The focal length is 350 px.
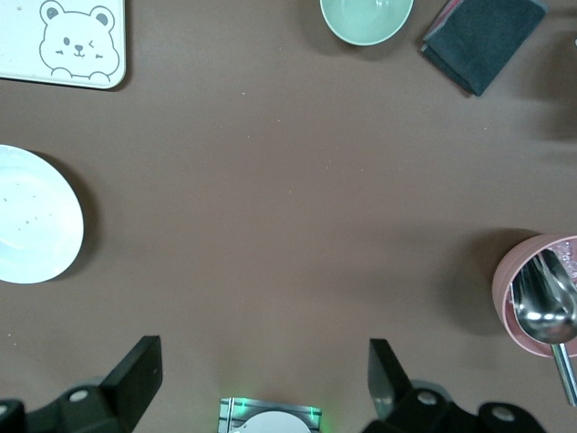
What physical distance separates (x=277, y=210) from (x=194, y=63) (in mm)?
253

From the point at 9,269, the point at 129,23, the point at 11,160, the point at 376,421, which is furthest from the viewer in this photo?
the point at 9,269

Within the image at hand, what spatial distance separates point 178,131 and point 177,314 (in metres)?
0.317

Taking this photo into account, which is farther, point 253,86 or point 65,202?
point 65,202

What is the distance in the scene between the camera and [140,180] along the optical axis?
56.5cm

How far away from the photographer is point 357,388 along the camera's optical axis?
657 mm

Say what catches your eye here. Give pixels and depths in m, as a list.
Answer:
- pink bowl [501, 284]: 0.529 m
- metal ladle [549, 313]: 0.538 m

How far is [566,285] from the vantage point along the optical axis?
1.776ft

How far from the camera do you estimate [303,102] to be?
0.531 metres

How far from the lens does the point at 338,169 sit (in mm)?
555

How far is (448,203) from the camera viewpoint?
56.6 centimetres

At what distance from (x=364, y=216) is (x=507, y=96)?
0.278 meters

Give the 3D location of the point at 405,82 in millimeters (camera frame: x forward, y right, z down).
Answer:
(521, 173, -199)

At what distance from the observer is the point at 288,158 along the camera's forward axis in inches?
21.74

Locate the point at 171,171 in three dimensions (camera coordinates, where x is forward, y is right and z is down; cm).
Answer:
(56.1, -18.5, -7.1)

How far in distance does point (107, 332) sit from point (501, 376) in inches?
28.76

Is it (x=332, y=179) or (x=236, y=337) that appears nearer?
(x=332, y=179)

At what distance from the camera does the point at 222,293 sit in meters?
0.613
